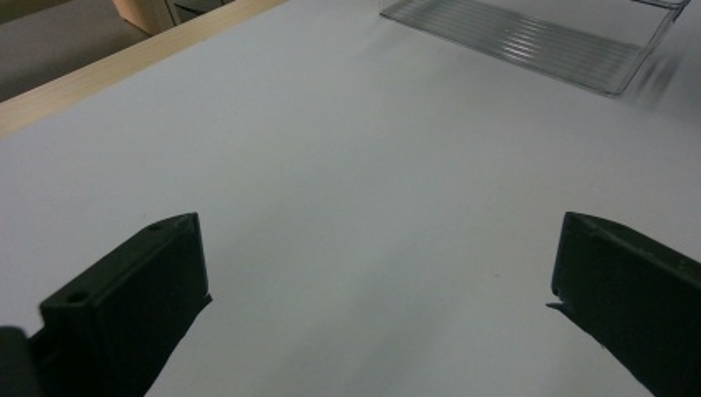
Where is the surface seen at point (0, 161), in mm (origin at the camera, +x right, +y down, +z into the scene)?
(-263, -28, 268)

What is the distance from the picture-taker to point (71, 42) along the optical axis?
1678mm

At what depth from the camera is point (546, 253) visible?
21.4 centimetres

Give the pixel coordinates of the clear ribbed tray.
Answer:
(529, 38)

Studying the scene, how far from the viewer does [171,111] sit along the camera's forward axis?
0.30 metres

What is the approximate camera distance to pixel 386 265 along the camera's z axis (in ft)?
0.69

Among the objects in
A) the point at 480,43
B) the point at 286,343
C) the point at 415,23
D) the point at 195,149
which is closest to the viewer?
the point at 286,343

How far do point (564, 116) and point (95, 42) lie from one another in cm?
206.7

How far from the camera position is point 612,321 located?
0.08 m

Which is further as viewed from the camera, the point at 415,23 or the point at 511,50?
the point at 415,23

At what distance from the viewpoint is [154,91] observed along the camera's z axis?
32.1 cm

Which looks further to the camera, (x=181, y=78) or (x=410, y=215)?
(x=181, y=78)

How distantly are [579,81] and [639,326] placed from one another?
0.31 meters

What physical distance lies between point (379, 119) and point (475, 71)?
0.12m

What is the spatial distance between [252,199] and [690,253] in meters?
0.27

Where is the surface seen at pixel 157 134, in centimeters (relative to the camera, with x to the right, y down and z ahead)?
(-15.4, -5.1, 28.5)

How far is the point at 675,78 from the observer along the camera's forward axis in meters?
0.32

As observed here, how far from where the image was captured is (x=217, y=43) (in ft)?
1.22
